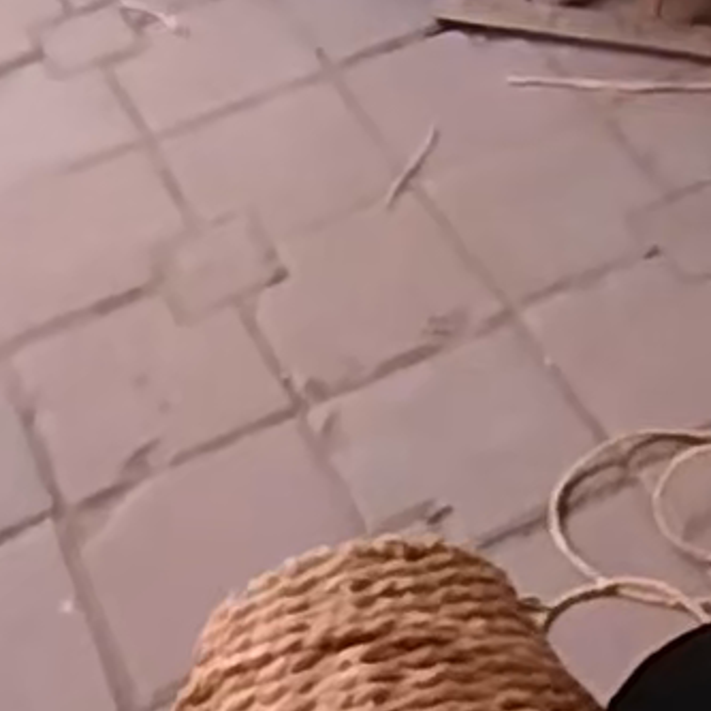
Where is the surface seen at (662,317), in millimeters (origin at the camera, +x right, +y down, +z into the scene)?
(270, -34, 1257)

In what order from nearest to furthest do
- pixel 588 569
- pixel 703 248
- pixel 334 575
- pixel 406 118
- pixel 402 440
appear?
pixel 334 575 → pixel 588 569 → pixel 402 440 → pixel 703 248 → pixel 406 118

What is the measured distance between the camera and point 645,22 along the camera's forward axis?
4.936 ft

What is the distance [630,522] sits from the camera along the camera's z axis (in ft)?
3.583

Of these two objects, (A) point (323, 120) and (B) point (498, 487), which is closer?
(B) point (498, 487)

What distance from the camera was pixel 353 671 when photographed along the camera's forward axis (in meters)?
0.462

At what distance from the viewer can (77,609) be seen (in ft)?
3.643

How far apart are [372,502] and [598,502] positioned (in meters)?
0.180

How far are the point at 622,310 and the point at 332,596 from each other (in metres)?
0.825

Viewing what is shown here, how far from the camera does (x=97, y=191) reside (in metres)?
1.482

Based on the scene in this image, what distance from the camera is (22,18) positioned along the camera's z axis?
1.709 m

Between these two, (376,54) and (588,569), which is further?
(376,54)

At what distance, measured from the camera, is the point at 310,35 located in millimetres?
1599

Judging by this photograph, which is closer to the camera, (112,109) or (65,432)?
(65,432)

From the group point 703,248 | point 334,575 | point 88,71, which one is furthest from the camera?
point 88,71

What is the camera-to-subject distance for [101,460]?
1.230 m

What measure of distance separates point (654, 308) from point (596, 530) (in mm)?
262

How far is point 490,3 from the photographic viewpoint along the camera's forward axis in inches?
62.34

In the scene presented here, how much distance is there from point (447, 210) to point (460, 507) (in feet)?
1.193

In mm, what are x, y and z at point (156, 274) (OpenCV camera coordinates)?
(-180, -75, 1364)

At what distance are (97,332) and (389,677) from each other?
2.971ft

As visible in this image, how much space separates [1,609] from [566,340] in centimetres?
50.5

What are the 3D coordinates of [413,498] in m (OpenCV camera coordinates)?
(0.046, 0.113, 1.149)
